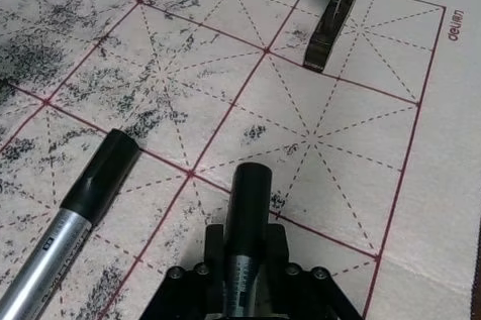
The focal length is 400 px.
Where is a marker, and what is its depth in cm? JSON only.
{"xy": [88, 201], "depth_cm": 18.6}
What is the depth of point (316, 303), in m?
0.13
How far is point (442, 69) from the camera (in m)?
0.25
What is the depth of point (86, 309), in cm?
17.2
